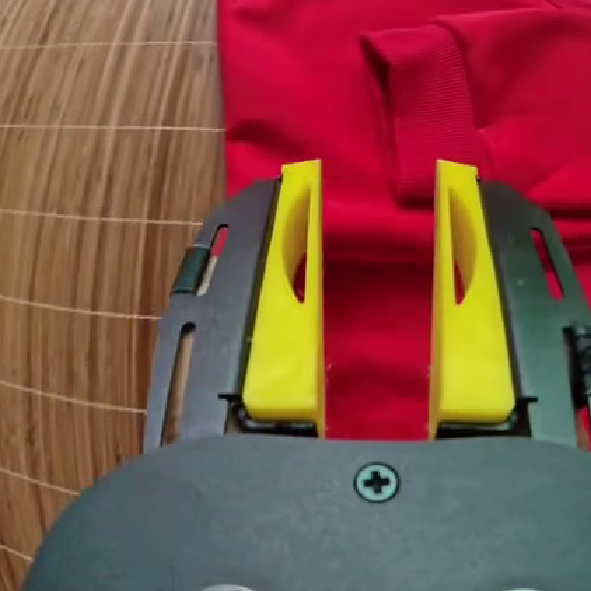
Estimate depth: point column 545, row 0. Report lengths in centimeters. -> The depth is 22.0 centimeters.
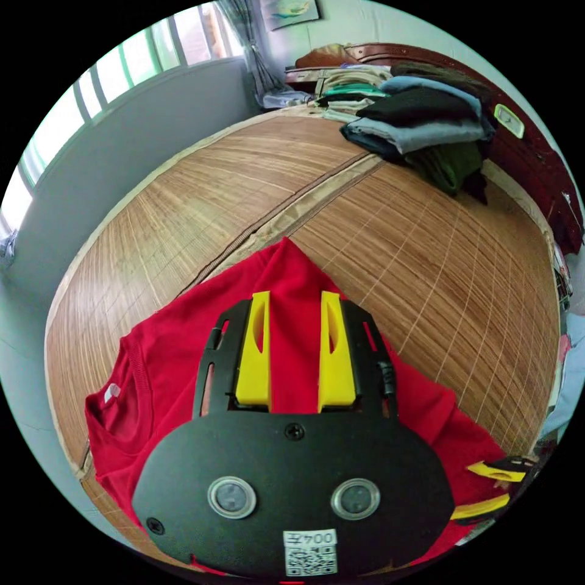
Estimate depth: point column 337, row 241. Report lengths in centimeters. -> The depth is 21.9 centimeters.
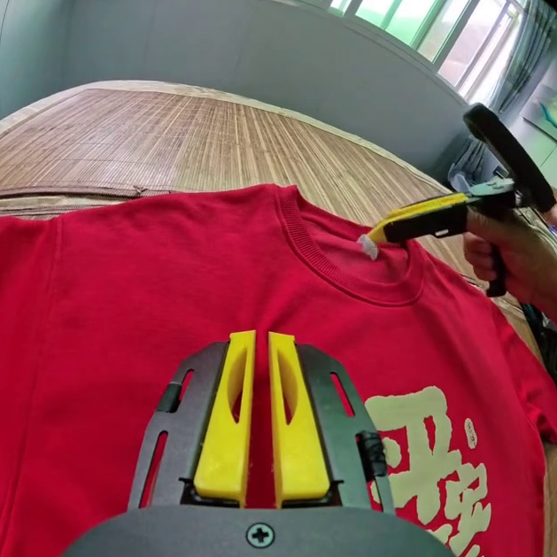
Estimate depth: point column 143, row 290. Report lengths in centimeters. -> The depth is 15.1 centimeters.
